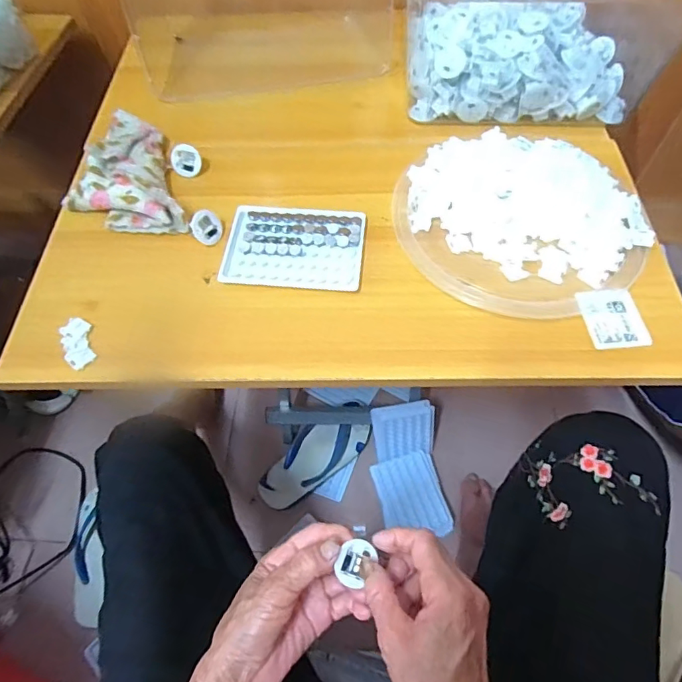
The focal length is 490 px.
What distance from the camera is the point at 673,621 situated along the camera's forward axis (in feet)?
1.615

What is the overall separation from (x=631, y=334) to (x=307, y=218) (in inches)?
12.14

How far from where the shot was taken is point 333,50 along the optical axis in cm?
66.6

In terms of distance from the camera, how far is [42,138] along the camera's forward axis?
3.237 ft

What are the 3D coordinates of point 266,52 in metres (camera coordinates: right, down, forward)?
(-0.101, -0.390, 0.662)

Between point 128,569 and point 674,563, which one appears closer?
point 128,569

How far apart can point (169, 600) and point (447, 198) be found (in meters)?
0.450

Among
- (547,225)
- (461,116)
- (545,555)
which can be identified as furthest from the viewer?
(461,116)

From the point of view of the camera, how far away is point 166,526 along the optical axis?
460 mm

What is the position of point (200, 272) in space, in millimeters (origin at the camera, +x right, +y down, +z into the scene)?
(-133, -64, 463)

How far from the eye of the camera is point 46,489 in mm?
814

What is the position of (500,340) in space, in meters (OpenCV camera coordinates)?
(0.137, -0.001, 0.420)

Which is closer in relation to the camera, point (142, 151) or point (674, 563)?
point (142, 151)

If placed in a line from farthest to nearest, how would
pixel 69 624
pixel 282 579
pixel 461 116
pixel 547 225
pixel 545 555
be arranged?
pixel 69 624
pixel 461 116
pixel 547 225
pixel 545 555
pixel 282 579

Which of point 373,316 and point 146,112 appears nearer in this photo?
point 373,316

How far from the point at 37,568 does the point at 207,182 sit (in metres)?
0.630

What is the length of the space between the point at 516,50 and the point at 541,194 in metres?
0.168

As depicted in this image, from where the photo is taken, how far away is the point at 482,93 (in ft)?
1.696

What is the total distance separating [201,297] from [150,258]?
6.8 centimetres

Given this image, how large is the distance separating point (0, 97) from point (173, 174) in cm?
24.1

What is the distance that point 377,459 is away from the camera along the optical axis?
0.847 meters

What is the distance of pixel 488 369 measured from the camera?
0.410 metres

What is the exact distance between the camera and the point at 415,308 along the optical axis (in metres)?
0.434
